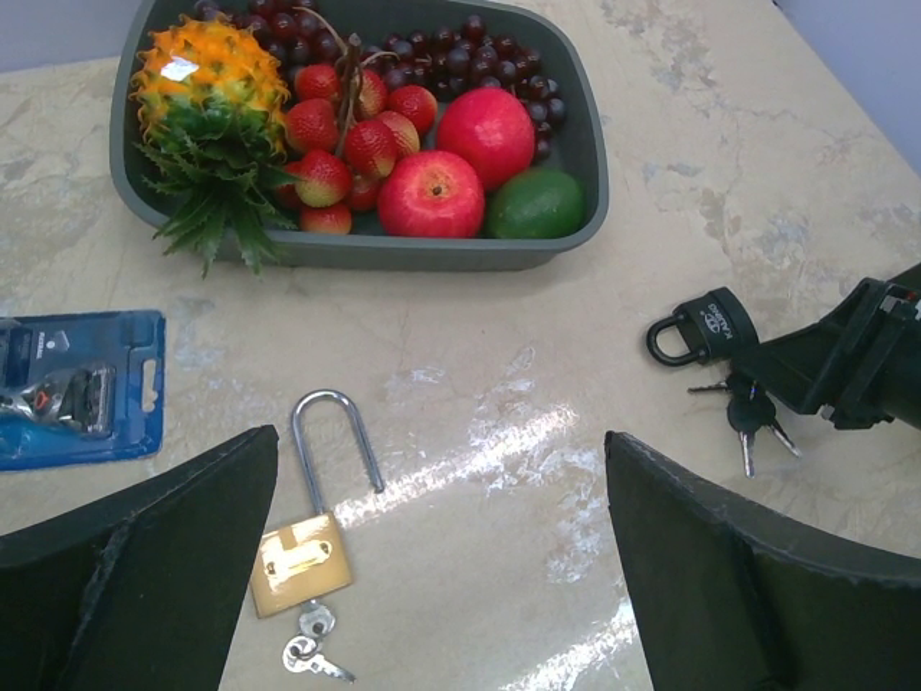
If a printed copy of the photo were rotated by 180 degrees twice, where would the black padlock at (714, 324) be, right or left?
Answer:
Right
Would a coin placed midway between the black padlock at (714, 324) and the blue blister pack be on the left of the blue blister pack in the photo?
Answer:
No
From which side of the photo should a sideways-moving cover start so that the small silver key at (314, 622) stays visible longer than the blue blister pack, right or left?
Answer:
Left
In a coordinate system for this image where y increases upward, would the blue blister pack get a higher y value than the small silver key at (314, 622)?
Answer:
Yes
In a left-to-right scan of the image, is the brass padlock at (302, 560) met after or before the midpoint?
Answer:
Before
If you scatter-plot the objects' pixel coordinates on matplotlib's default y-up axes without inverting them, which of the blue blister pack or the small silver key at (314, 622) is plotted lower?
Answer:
The blue blister pack
